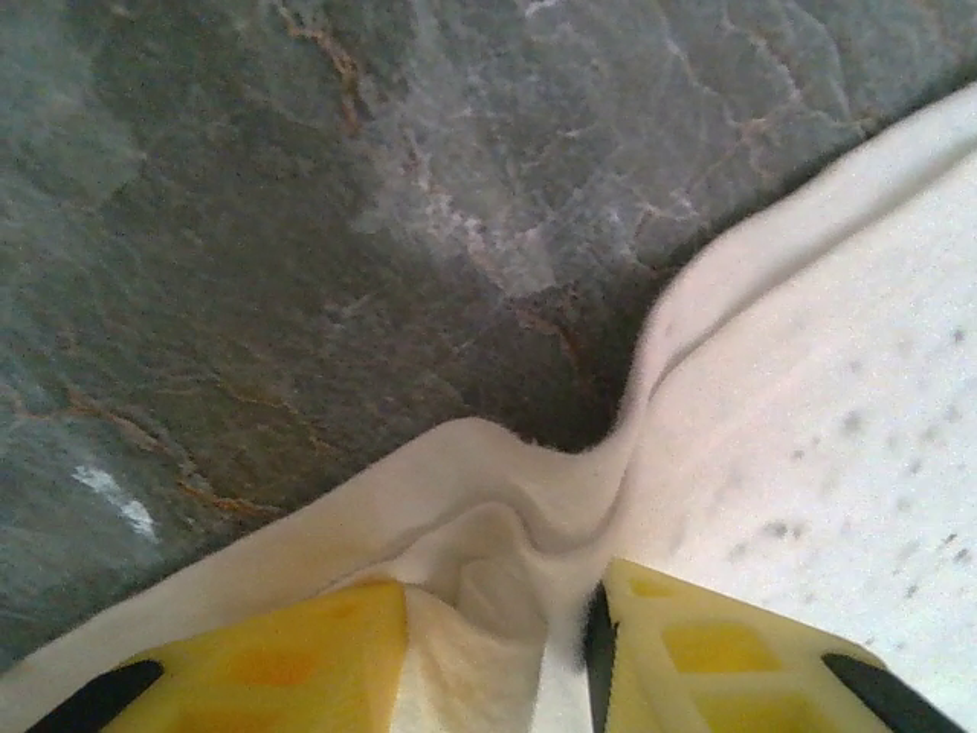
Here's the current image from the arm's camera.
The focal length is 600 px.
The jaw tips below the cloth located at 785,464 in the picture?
Yes.
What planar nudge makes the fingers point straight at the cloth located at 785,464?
5.2 centimetres right / 1.1 centimetres up.
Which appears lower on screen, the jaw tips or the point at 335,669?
The point at 335,669.
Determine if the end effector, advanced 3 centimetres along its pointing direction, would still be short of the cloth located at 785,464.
No.
